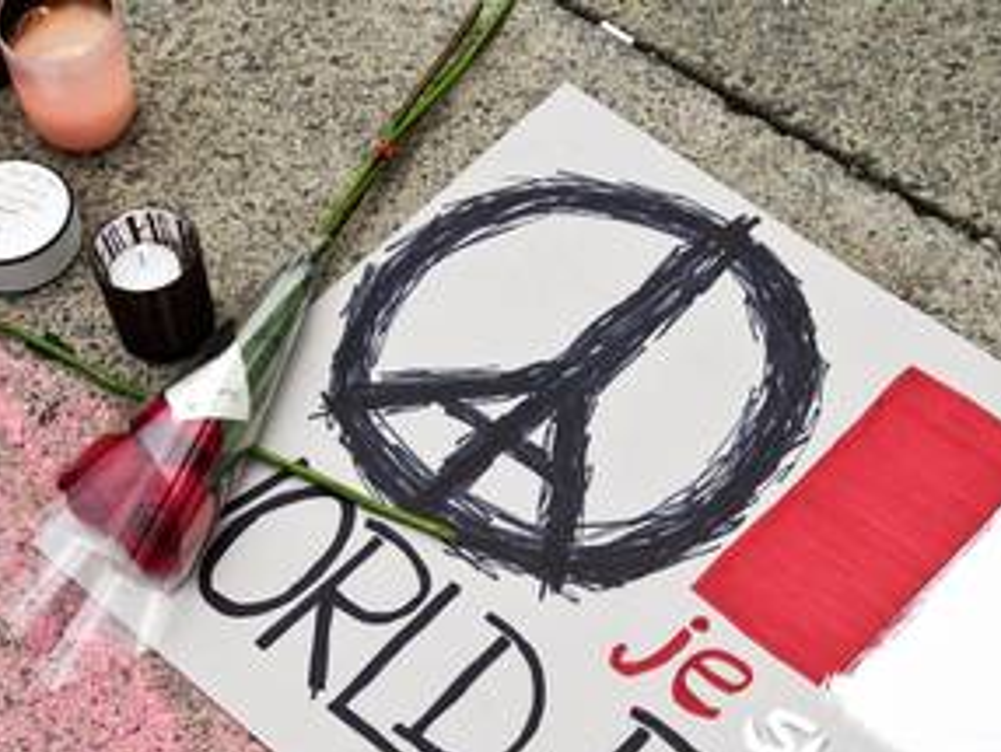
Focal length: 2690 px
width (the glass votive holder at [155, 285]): 0.05 metres.
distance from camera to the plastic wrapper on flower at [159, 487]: 1.14 metres.
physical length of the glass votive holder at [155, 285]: 0.07 metres.
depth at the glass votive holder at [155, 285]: 1.19 metres.
